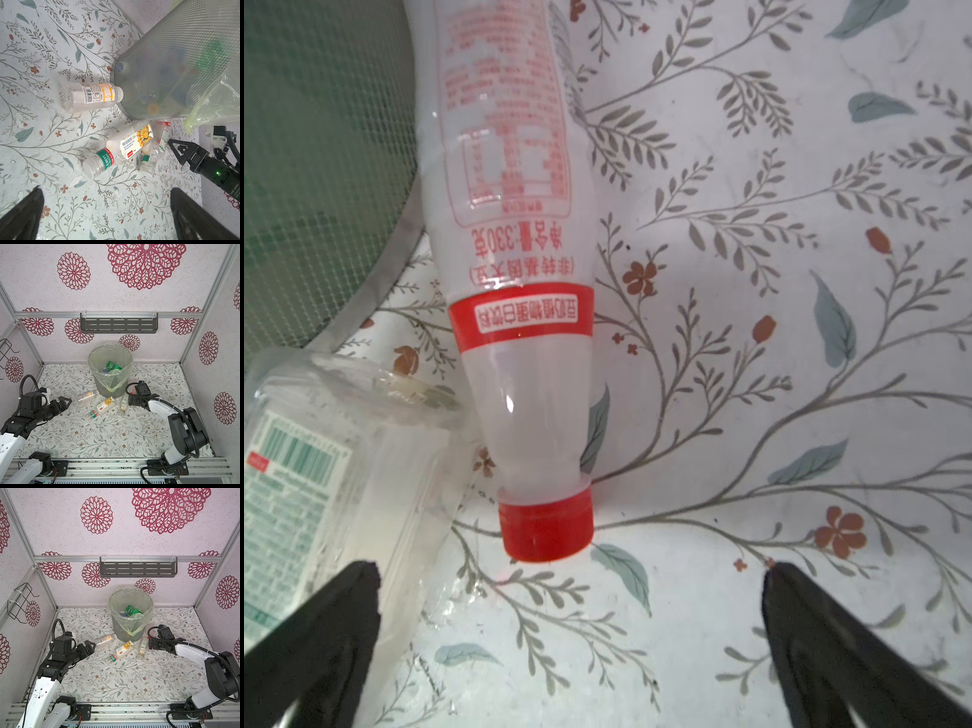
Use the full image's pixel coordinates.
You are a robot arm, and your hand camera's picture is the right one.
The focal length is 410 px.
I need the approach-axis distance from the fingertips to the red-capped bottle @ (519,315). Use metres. 0.044 metres
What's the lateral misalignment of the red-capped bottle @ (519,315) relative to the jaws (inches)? 0.5 inches to the left
